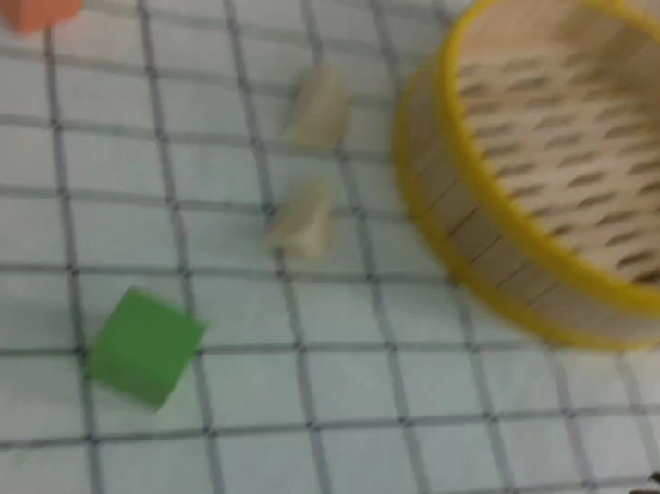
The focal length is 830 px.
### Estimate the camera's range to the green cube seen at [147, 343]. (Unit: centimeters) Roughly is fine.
33 centimeters

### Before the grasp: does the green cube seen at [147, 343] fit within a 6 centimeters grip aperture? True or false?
true

